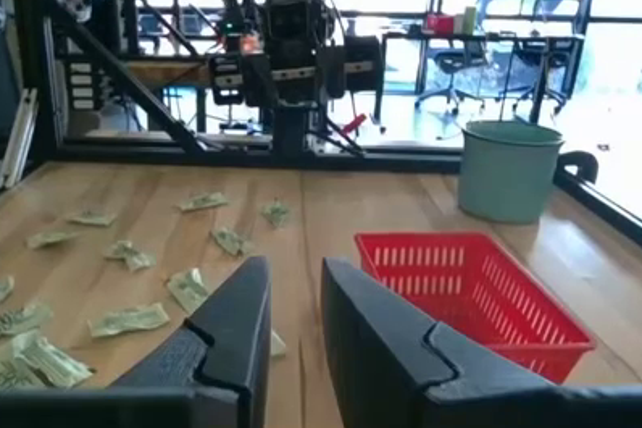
[request] Would the red basket @ column 447, row 270 mostly fit inside a crop of the image's right half?
A. no
B. yes
[reply] B. yes
[request] If the photo were flipped vertically, which side would the red basket @ column 447, row 270 be on, left or right?
A. left
B. right
[reply] B. right
